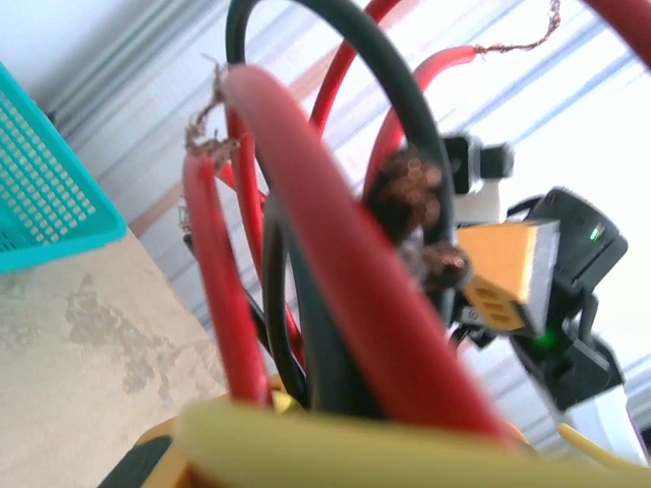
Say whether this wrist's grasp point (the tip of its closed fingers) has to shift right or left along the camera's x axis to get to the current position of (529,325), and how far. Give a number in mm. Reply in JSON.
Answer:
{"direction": "right", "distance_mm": 97}

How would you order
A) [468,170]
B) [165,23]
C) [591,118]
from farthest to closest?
[165,23]
[591,118]
[468,170]

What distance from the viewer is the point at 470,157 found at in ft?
0.823

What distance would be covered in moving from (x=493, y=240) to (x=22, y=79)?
33.89 inches

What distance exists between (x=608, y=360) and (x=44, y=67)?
931 mm

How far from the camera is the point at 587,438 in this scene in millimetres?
340

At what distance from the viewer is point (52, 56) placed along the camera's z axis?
2.306 feet

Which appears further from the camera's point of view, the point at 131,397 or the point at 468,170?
the point at 131,397

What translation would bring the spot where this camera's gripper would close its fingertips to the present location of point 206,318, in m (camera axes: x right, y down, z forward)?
(-0.219, 0.113, 0.661)

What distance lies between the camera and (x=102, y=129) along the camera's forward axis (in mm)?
749

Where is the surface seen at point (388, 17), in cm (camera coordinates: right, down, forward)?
(11.2, -37.6, 66.2)

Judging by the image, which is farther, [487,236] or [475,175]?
[475,175]

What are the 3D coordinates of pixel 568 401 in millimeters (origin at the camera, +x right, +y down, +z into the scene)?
(198, 128, 315)

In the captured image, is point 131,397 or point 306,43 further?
point 306,43

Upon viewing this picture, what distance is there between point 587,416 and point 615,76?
558 mm

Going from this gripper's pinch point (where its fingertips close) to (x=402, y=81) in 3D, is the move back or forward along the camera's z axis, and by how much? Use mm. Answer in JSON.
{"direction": "back", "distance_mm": 18}

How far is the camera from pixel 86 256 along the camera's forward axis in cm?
55.2

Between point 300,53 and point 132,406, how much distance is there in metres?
0.599

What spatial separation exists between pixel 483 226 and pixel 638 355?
0.691 metres

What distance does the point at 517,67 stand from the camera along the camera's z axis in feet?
2.108

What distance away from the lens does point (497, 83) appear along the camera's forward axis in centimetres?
64.9

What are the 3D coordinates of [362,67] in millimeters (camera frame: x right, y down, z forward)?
(71, -299, 679)

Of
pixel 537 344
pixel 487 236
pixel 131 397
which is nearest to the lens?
pixel 487 236

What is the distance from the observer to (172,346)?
1.919 feet

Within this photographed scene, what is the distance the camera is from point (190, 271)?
29.62 inches

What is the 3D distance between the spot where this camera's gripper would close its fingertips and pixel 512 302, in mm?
115

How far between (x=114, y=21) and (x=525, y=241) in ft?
2.712
